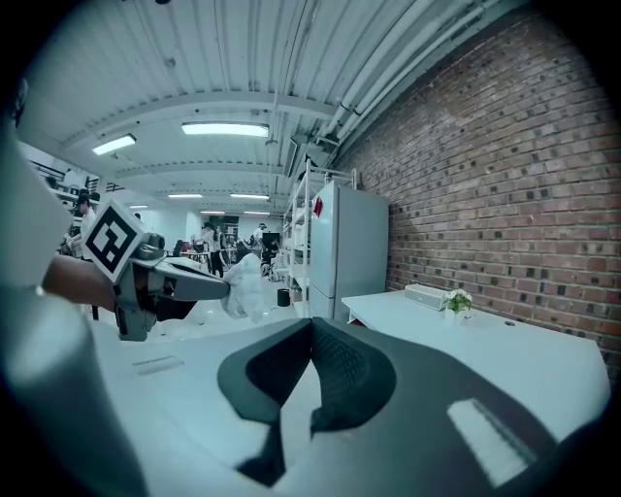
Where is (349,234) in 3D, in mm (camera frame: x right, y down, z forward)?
(264, -87, 1026)

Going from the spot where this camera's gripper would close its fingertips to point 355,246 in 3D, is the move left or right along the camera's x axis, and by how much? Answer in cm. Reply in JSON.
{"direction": "right", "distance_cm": 31.9}

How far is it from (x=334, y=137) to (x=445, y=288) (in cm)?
212.7

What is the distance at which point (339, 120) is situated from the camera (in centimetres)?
134.9

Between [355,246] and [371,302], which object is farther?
[355,246]

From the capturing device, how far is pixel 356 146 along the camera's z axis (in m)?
1.694

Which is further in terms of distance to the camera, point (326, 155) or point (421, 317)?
point (326, 155)

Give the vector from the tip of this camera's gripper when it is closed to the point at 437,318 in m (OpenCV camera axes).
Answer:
(0.558, 0.268, 0.387)

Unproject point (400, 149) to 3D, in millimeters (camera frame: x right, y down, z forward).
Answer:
(758, -848, 1019)

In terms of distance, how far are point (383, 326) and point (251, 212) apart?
408.3 cm

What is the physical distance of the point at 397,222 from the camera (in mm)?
1121

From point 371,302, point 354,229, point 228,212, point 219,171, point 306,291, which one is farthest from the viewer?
point 228,212

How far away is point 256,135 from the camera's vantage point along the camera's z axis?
1612 millimetres

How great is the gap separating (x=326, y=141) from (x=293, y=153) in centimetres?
67.6

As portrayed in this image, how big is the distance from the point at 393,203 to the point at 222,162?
12.094ft

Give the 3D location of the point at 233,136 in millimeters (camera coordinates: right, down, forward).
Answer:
(-1422, -1973, 2057)

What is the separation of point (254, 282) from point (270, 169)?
3.564m

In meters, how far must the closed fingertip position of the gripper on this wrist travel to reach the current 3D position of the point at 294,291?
2.118

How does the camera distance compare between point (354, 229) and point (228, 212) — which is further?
point (228, 212)

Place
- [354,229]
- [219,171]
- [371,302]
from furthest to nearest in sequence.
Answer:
[219,171] > [354,229] > [371,302]

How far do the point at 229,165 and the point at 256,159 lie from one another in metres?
0.703

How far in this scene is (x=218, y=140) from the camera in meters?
2.086

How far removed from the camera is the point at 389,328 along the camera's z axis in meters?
0.492

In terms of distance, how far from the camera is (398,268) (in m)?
1.097

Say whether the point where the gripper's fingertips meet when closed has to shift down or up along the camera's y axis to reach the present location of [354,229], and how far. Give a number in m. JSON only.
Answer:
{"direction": "up", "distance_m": 0.177}

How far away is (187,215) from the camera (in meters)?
3.542

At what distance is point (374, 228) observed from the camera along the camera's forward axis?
1.094 m
